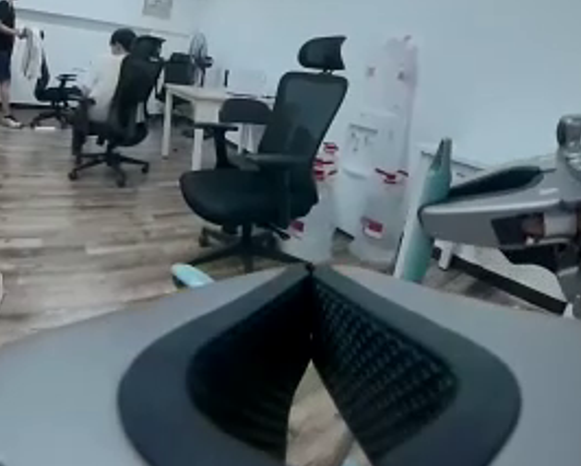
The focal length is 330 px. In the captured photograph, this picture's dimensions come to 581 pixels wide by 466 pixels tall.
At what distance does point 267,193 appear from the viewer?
147.6 centimetres

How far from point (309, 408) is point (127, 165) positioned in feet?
8.489

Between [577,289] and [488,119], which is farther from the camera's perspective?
[488,119]

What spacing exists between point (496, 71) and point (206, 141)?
3.229 m

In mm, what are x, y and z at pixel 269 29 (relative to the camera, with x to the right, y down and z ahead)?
(-246, -2124, 3030)

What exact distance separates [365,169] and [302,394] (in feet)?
4.470

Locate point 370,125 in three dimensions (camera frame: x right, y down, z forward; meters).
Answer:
(0.504, -0.650, 1.951)

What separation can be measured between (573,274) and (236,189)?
1.372m

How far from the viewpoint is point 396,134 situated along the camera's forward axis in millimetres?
1951

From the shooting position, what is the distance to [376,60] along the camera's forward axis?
1850 mm

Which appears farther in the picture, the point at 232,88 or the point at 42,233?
the point at 232,88

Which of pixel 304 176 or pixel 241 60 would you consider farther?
pixel 241 60

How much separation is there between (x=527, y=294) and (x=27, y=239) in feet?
8.660

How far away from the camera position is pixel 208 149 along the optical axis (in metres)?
3.507

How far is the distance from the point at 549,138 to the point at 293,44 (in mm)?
2350

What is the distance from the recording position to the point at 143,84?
7.156 feet

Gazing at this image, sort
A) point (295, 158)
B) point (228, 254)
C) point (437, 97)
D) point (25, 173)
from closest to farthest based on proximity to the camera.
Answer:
point (295, 158) < point (228, 254) < point (437, 97) < point (25, 173)

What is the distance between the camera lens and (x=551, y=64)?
1.270 metres

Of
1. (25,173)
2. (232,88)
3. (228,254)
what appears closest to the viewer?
(228,254)

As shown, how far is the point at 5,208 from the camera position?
1.726 m

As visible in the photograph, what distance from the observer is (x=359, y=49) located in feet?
6.896

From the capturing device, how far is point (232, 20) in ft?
11.883

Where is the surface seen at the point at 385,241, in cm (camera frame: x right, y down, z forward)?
(54.5, 6.5, 192.3)
